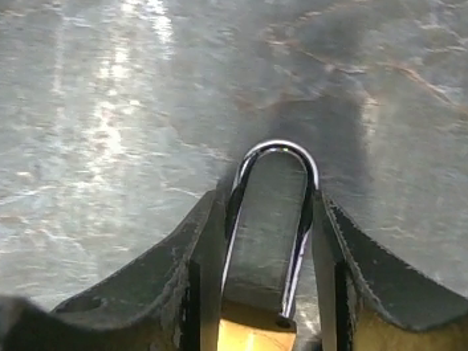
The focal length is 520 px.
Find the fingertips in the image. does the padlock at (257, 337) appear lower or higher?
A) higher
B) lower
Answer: B) lower
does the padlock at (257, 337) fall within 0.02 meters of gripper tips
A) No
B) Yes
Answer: A) No
